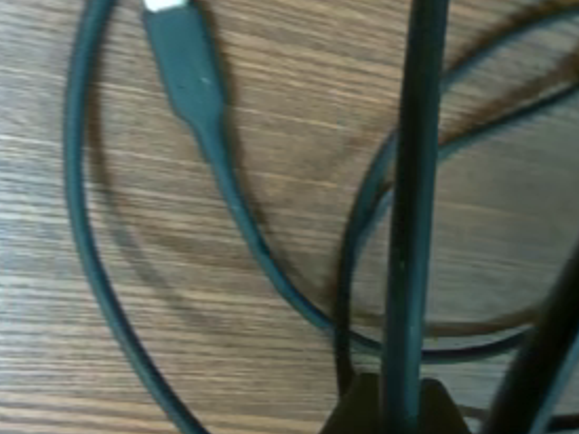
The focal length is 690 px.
the spot at pixel (335, 188) or the spot at pixel (236, 392) nearer to camera
the spot at pixel (335, 188)
What's the depth of the spot at pixel (26, 308) in this frame?
Close to 0.176 m.
Give the 3D distance separating the spot at pixel (186, 428) and the spot at pixel (180, 245).
Straight line: 0.051 m.
need distance the spot at pixel (236, 392) to the spot at pixel (335, 188)
I'd say 0.066 m.
Is the spot at pixel (133, 11) or is the spot at pixel (434, 312) the farther one from the camera?
The spot at pixel (434, 312).
